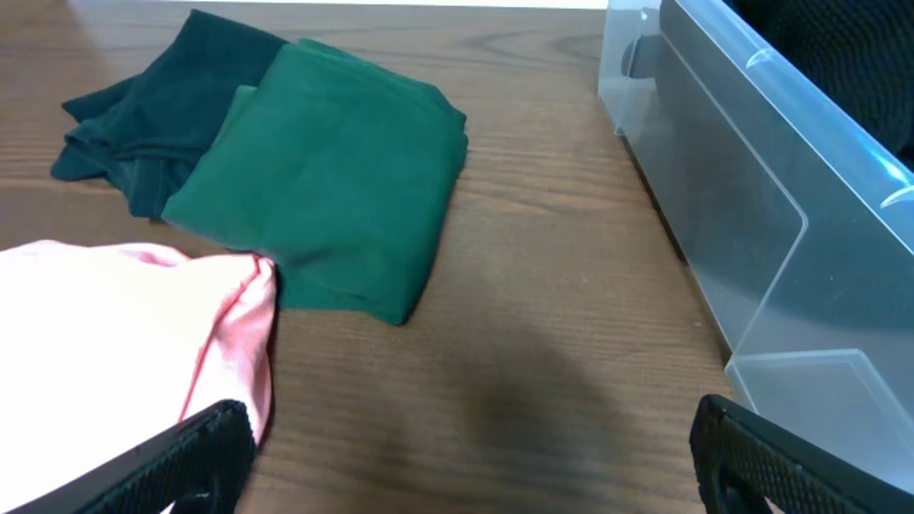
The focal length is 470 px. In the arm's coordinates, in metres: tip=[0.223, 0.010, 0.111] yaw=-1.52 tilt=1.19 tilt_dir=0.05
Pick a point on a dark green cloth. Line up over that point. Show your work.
Dark green cloth: pixel (319, 187)
Going straight down, the gripper lands: below the picture
Gap right in the picture ≈ -0.072 m
Gap up in the picture ≈ 0.148 m
Picture right, in the arm's axes = (cos(yaw), sin(yaw)) = (cos(-1.52), sin(-1.52)) = (0.051, -0.999)
Picture up, in the arm's axes = (-sin(yaw), cos(yaw)) = (0.999, 0.051)
Move = gap right × picture right + gap up × picture up = -0.072 × (0.051, -0.999) + 0.148 × (0.999, 0.051) = (0.144, 0.079) m
Target = tip + move = (0.223, 0.010) + (0.144, 0.079) = (0.367, 0.089) m
Length of the move = √(0.144² + 0.079²) = 0.164 m
Lined up before moving (within 0.02 m)? 0.164 ≥ 0.02, so no
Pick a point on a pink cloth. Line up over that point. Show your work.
Pink cloth: pixel (134, 321)
Going straight down, the gripper lands: below the picture
Gap right in the picture ≈ -0.141 m
Gap up in the picture ≈ 0.074 m
Picture right, in the arm's axes = (cos(yaw), sin(yaw)) = (cos(-1.52), sin(-1.52)) = (0.051, -0.999)
Picture up, in the arm's axes = (-sin(yaw), cos(yaw)) = (0.999, 0.051)
Move = gap right × picture right + gap up × picture up = -0.141 × (0.051, -0.999) + 0.074 × (0.999, 0.051) = (0.067, 0.145) m
Target = tip + move = (0.223, 0.010) + (0.067, 0.145) = (0.290, 0.155) m
Length of the move = √(0.067² + 0.145²) = 0.160 m
Lined up before moving (within 0.02 m)? 0.160 ≥ 0.02, so no
